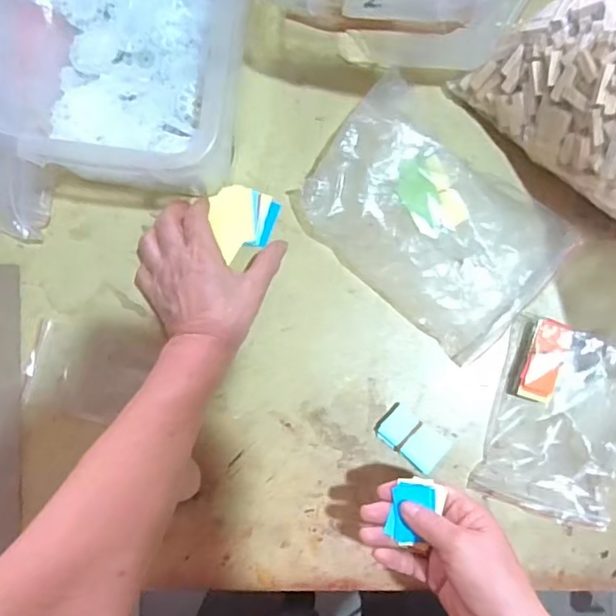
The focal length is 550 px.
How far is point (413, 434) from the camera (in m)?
0.499
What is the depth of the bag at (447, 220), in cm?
48.5
